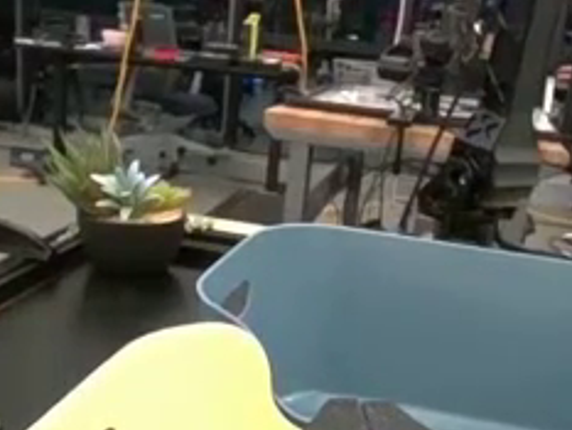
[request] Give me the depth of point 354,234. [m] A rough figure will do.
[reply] 0.53 meters
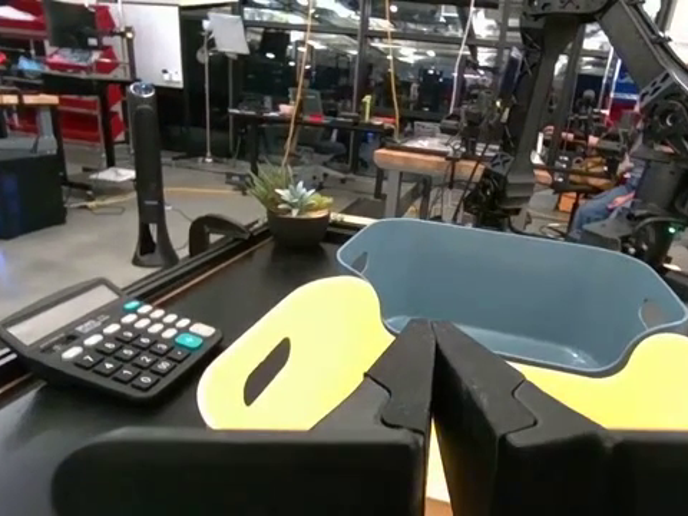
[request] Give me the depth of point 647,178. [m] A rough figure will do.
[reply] 0.50 meters
